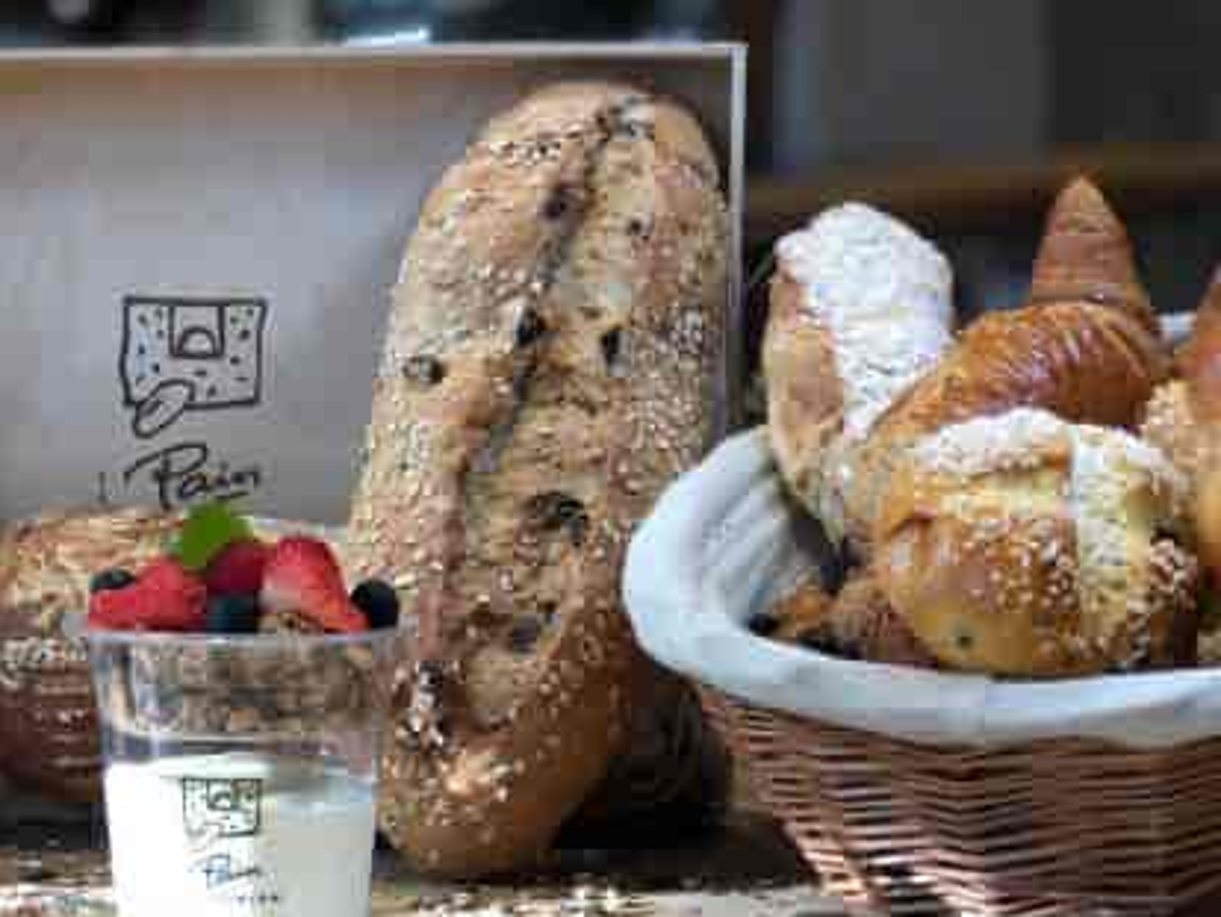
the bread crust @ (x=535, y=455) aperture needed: 0.12 meters.
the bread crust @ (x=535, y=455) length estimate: 0.31 meters.
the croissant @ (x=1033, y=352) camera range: 1.62 meters.
